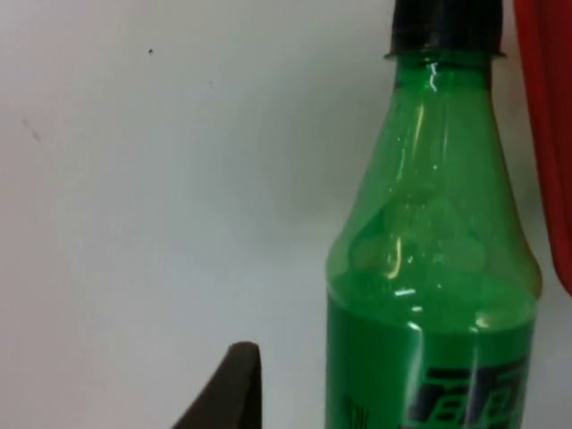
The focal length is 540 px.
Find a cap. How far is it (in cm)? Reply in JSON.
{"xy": [447, 25], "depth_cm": 13.7}
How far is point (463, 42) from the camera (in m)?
0.138
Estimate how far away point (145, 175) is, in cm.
18.8
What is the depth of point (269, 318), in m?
0.197
